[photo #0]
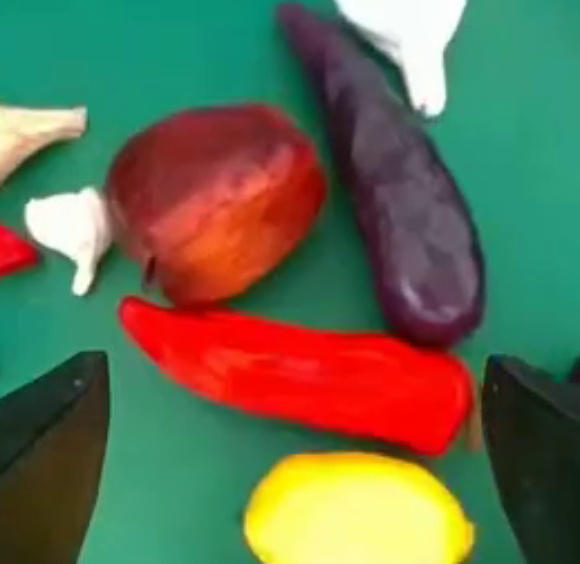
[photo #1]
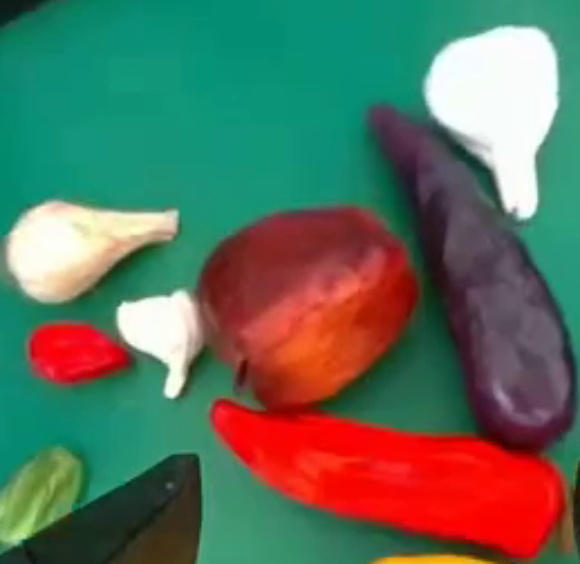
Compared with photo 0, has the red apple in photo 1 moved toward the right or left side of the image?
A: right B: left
A
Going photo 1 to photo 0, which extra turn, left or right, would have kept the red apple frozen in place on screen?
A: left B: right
A
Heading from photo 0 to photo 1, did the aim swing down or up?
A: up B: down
A
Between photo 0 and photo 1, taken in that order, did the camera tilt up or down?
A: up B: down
A
